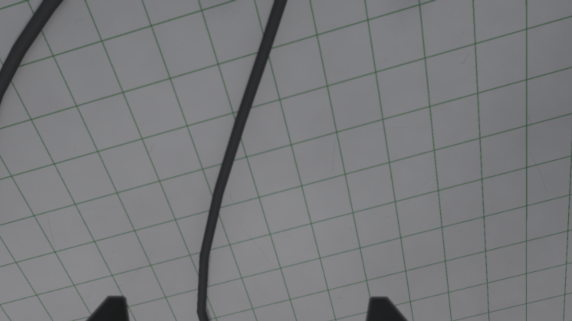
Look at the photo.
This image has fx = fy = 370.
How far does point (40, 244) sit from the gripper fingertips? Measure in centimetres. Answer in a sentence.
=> Point (40, 244) lies roughly 15.1 cm from the fingertips.
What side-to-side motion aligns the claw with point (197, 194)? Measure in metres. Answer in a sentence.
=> The lateral shift required before the jaws line up with point (197, 194) is 0.027 m to the left.
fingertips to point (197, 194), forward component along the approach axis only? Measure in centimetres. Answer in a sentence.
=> The approach depth from the fingertips to point (197, 194) is about 9.8 cm.
